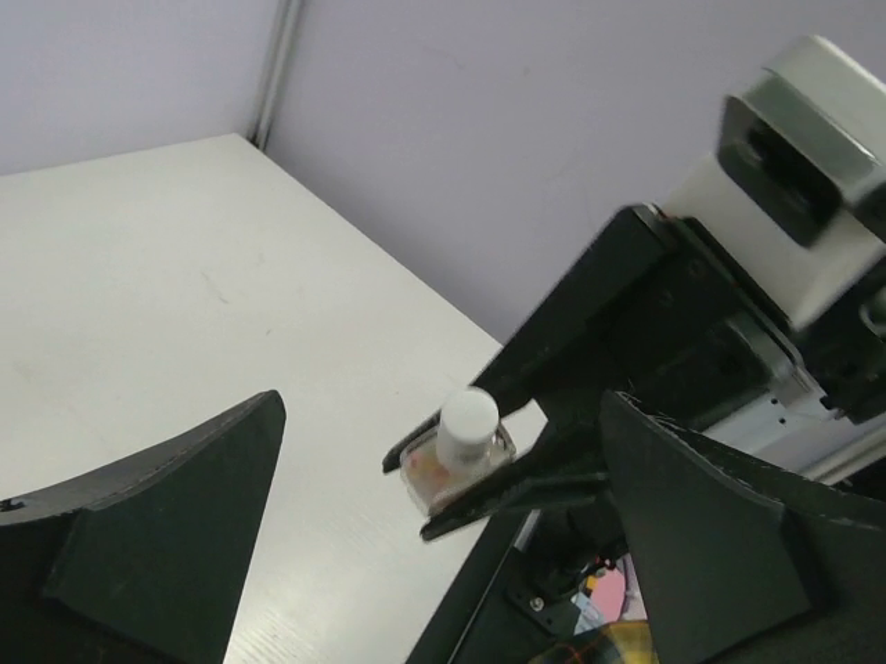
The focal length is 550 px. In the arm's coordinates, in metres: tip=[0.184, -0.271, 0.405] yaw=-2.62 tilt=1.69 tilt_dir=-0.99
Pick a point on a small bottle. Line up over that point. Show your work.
Small bottle: pixel (457, 465)
Spot straight below the gripper: (440, 403)
Error right in the picture ≈ 0.014 m
Error up in the picture ≈ -0.006 m
Picture right, in the arm's axes = (cos(yaw), sin(yaw)) = (cos(-2.62), sin(-2.62)) = (-0.867, -0.498)
Picture up, in the arm's axes = (-sin(yaw), cos(yaw)) = (0.498, -0.867)
Move = error right × picture right + error up × picture up = 0.014 × (-0.867, -0.498) + (-0.006) × (0.498, -0.867) = (-0.015, -0.002) m
Goal = tip + move = (0.184, -0.271) + (-0.015, -0.002) = (0.169, -0.273) m
Distance to move = √((-0.015)² + (-0.002)²) = 0.015 m
Lined up already (within 0.02 m)? 0.015 < 0.02, so yes
